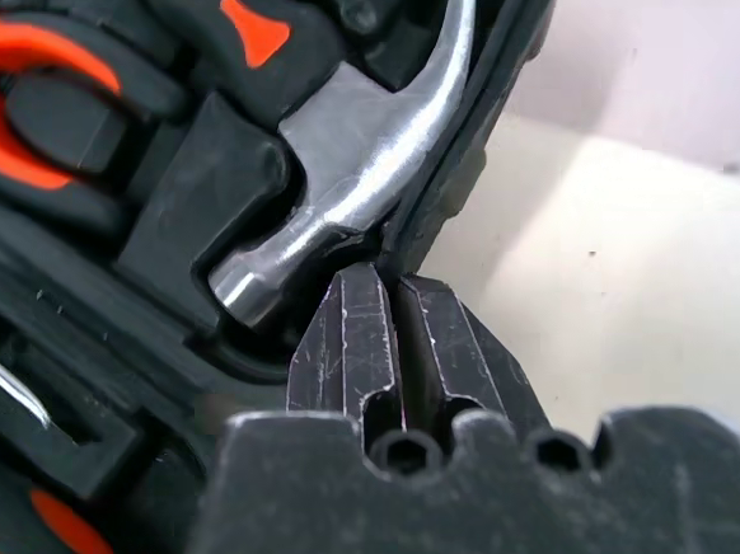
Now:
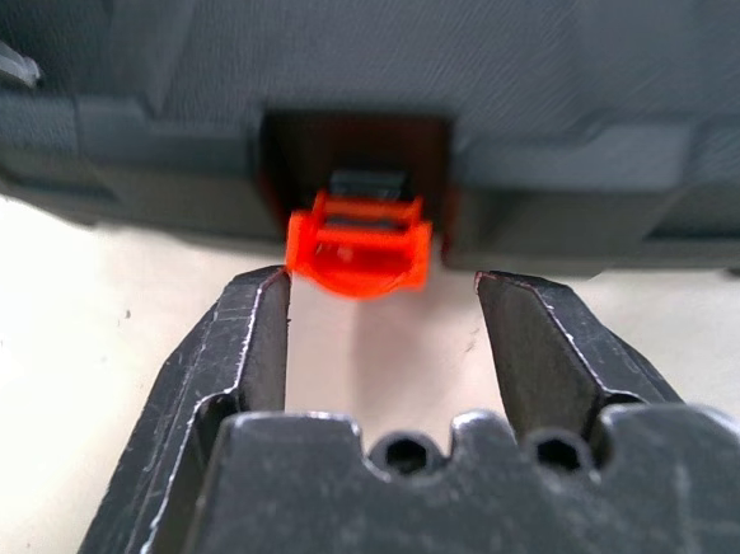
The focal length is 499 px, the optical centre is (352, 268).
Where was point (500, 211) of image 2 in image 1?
moved
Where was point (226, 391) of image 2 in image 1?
on the gripper
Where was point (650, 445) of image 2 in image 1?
on the gripper
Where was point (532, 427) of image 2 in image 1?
on the gripper
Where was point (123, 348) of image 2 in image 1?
out of view
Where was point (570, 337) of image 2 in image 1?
on the gripper
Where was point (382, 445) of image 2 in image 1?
on the gripper
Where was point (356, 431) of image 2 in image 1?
on the gripper
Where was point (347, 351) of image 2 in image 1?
out of view
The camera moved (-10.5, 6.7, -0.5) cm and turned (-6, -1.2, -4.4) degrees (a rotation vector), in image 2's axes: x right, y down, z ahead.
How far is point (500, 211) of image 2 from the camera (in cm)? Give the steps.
Match in image 1: it moved, so can't triangulate
Depth by eye: about 8.0 cm
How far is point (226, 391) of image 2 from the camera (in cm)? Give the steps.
Match in image 1: it moves with the camera, so can't triangulate
Depth by eye: about 6.2 cm
